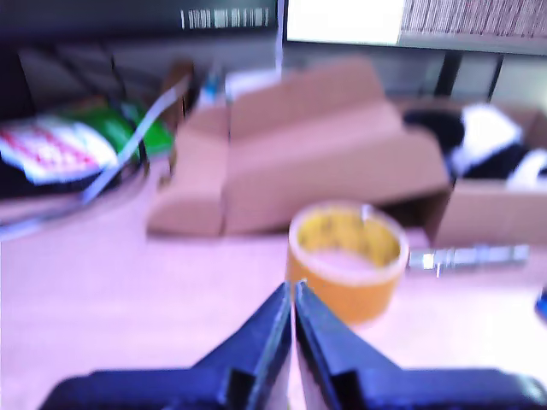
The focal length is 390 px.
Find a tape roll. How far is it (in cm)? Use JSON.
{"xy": [352, 231], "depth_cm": 32.2}
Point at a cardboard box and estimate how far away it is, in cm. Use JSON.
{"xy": [320, 136], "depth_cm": 43.8}
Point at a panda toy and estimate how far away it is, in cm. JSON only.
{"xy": [481, 144], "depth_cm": 39.0}
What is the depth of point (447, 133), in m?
0.407
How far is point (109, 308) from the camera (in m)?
0.282
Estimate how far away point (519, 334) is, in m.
0.278
